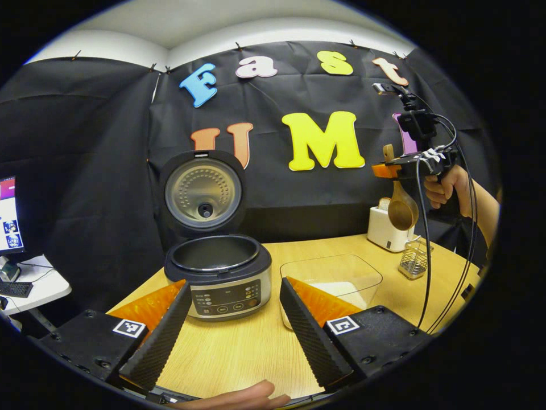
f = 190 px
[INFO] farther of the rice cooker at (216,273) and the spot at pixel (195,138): spot at pixel (195,138)
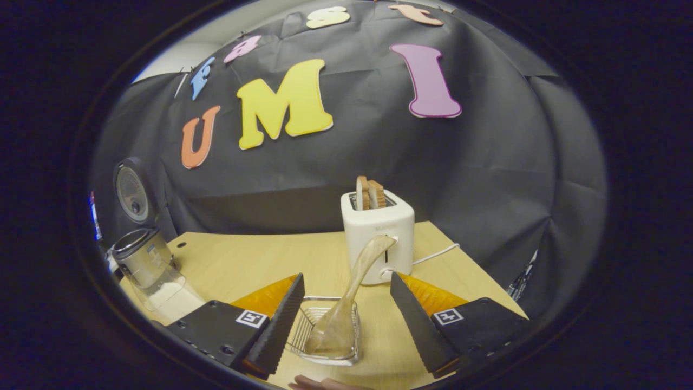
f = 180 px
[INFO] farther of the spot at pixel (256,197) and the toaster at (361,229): spot at pixel (256,197)
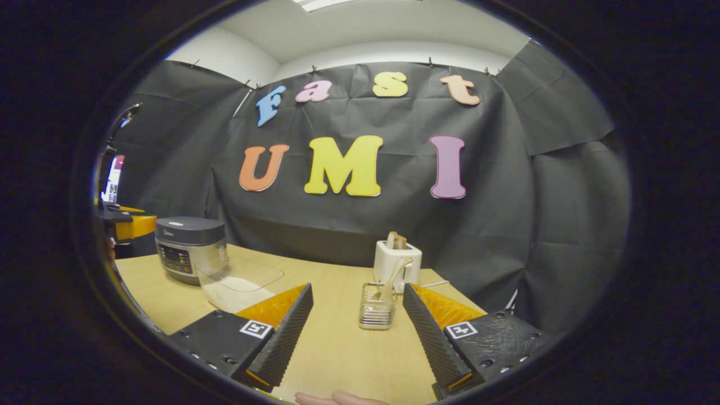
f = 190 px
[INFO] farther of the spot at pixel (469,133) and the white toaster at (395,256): spot at pixel (469,133)
